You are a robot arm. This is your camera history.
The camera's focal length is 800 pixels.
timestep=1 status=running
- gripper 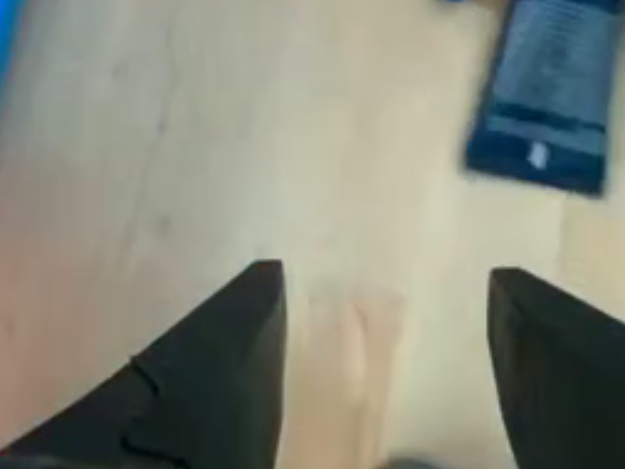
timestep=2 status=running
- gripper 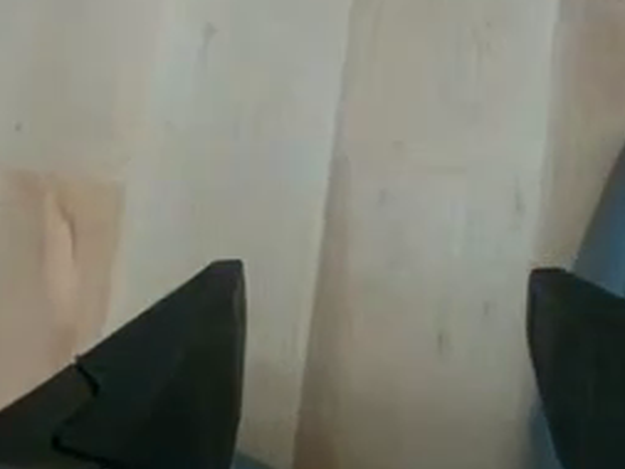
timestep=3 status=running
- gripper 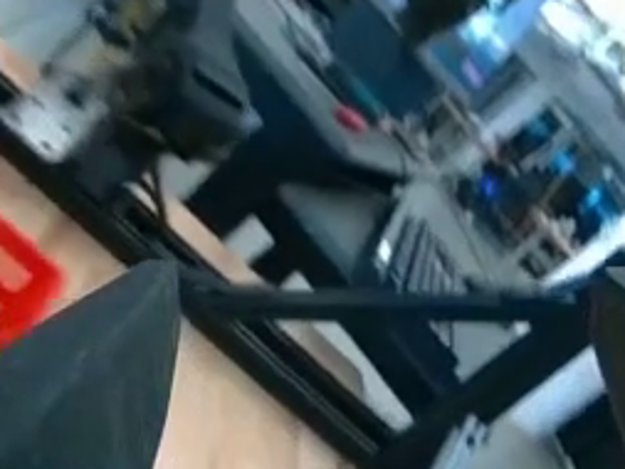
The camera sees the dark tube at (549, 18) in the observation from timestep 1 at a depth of 23.0 centimetres.
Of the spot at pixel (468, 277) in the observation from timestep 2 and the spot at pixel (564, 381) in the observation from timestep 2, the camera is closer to the spot at pixel (564, 381) in the observation from timestep 2.
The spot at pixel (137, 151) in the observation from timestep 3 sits 62.1 centimetres from the camera.
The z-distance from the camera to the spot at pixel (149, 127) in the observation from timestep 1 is 22.5 centimetres.
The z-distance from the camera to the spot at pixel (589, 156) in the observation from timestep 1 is 23.7 centimetres.
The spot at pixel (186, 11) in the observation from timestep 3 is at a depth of 61.4 centimetres.
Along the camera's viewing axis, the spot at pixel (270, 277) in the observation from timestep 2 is 17.3 centimetres out.
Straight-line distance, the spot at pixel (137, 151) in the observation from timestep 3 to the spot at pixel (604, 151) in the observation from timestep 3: 347.3 centimetres.
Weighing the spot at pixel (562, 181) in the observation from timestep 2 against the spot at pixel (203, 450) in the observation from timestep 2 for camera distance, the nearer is the spot at pixel (203, 450) in the observation from timestep 2.
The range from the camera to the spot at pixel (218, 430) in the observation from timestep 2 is 9.1 centimetres.
